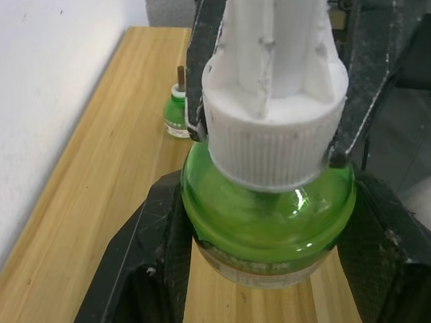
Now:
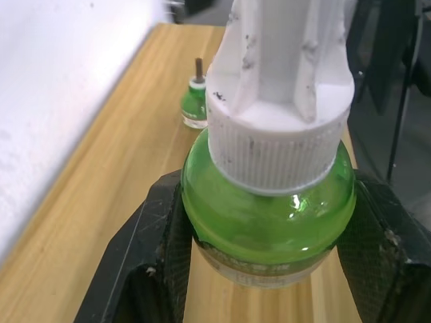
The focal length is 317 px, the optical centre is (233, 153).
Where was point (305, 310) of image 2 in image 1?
[307, 316]
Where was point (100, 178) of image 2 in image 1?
[85, 197]
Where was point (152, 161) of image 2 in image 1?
[138, 174]
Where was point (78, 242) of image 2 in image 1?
[69, 268]
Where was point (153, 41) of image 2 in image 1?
[126, 45]
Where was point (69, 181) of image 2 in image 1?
[52, 202]
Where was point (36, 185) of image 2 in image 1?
[16, 209]
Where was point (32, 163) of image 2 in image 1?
[10, 187]
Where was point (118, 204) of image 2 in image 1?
[108, 223]
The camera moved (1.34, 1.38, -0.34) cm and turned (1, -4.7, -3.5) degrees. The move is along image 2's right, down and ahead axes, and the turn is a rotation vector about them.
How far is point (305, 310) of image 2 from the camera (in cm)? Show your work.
Same point in image 1: (307, 316)
Lens distortion: small
With the camera's turn undone = (307, 316) rotated by (-1, 4.7, 3.5) degrees = (325, 332)
Parallax in y = 332 - 310 = 22 px
Pixels from centre = 332 - 153 = 179 px
Depth = (focal length * move down - pixels from centre * move ahead) / parallax = (317 * 1.38 - 179 * (-0.34)) / 22 = (437.46 - (-60.86)) / 22 = 498.32 / 22 = 22.7 cm
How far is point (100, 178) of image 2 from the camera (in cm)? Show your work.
Same point in image 1: (85, 197)
Lens distortion: small
With the camera's turn undone = (85, 197) rotated by (-1, 4.7, 3.5) degrees = (113, 193)
Parallax in y = 193 - 178 = 15 px
Pixels from centre = 193 - 153 = 40 px
Depth = (focal length * move down - pixels from centre * move ahead) / parallax = (317 * 1.38 - 40 * (-0.34)) / 15 = (437.46 - (-13.6)) / 15 = 451.06 / 15 = 30.1 cm
